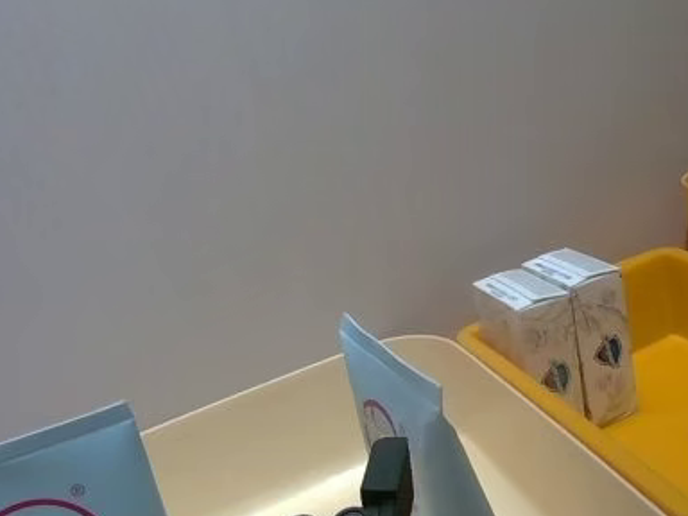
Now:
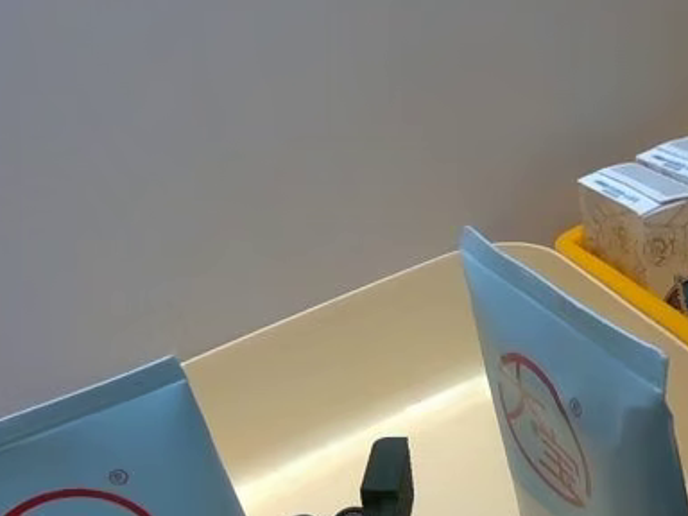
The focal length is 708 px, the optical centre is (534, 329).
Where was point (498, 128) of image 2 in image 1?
[408, 241]
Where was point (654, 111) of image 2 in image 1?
[541, 228]
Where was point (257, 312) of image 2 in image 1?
[196, 394]
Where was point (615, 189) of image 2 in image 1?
[500, 290]
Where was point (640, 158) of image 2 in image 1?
[525, 265]
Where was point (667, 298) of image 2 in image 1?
[543, 380]
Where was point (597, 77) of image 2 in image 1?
[490, 201]
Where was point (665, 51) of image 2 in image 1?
[547, 180]
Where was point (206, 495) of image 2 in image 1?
[143, 507]
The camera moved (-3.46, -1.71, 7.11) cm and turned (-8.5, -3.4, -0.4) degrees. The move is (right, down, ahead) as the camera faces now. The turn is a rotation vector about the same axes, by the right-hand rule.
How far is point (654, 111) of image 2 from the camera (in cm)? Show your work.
Match in image 1: (541, 228)
Lens distortion: small
Corrected for the turn = (541, 228) rotated by (8.5, 3.4, 0.4) degrees = (585, 117)
Shift in x = 585 − 654 = -69 px
Pixels from centre = 585 − 534 = 51 px
Depth = (focal length × move right − pixels from centre × move ahead) ÷ shift = (708 × (-3.46) − 51 × 7.11) ÷ (-69) = (-2449.68 − 362.61) ÷ (-69) = -2812.29 ÷ (-69) = 40.8 cm
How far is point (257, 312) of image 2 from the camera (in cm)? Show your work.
Match in image 1: (196, 394)
Lens distortion: small
Corrected for the turn = (196, 394) rotated by (8.5, 3.4, 0.4) degrees = (247, 286)
Shift in y = 286 − 312 = -26 px
Pixels from centre = 286 − 329 = -43 px
Depth = (focal length × move down − pixels from centre × move ahead) ÷ shift = (708 × (-1.71) − (-43) × 7.11) ÷ (-26) = (-1210.68 − (-305.73)) ÷ (-26) = -904.95 ÷ (-26) = 34.8 cm
